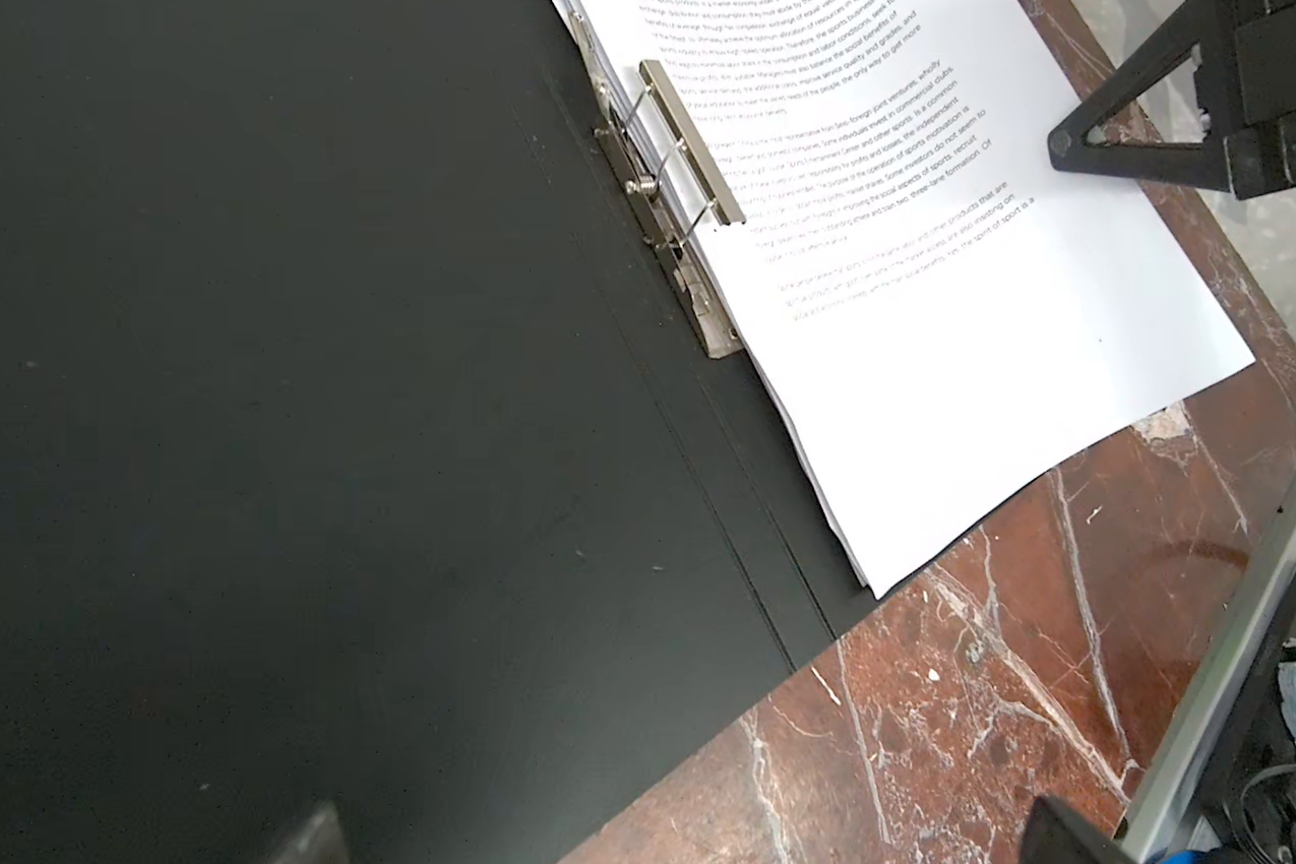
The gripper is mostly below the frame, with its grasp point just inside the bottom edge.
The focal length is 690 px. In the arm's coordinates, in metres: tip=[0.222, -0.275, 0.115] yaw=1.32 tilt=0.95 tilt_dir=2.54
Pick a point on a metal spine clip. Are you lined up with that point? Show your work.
Metal spine clip: pixel (667, 232)
Going straight down, the gripper lands at: (504, 808)
Error right in the image ~ 0.042 m
Error up in the image ~ 0.183 m
Image right, in the arm's axes = (cos(yaw), sin(yaw)) = (cos(1.32), sin(1.32)) = (0.248, 0.969)
Image up, in the arm's axes = (-sin(yaw), cos(yaw)) = (-0.969, 0.248)
Move = error right * image right + error up * image up = 0.042 * (0.248, 0.969) + 0.183 * (-0.969, 0.248) = (-0.167, 0.086) m
New position = tip + move = (0.222, -0.275) + (-0.167, 0.086) = (0.055, -0.189) m
Distance to move = sqrt((-0.167)**2 + 0.086**2) = 0.188 m
Lined up (within 0.02 m)? 0.188 >= 0.02, so no
